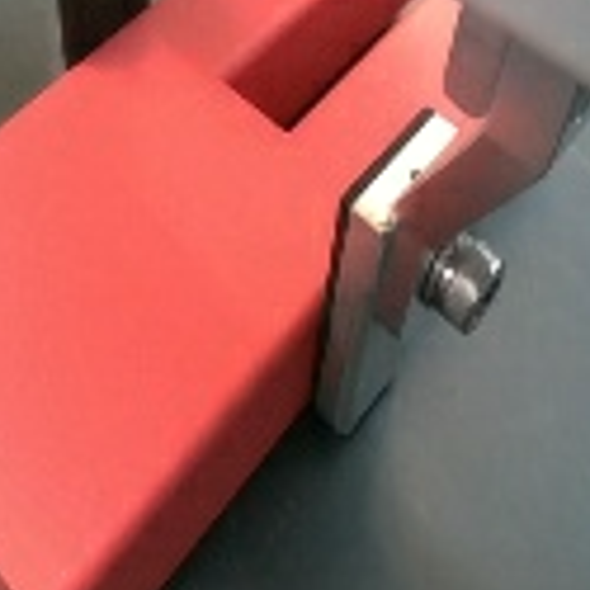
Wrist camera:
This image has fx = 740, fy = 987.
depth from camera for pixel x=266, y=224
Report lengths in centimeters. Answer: 13.3
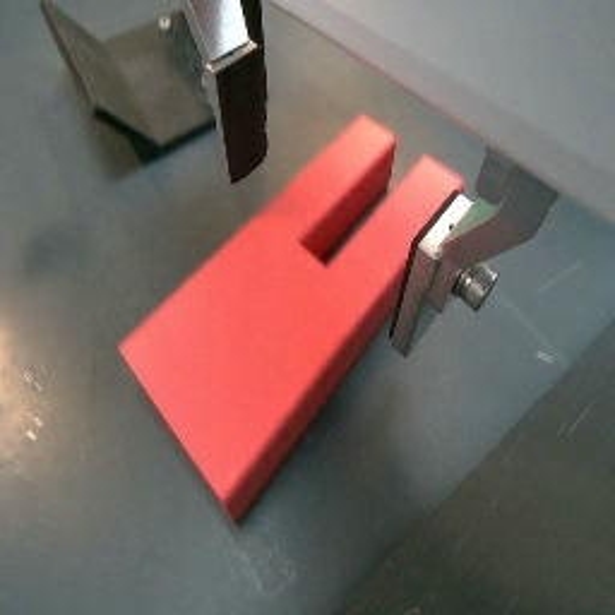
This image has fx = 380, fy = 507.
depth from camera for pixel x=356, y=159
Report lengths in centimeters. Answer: 18.6
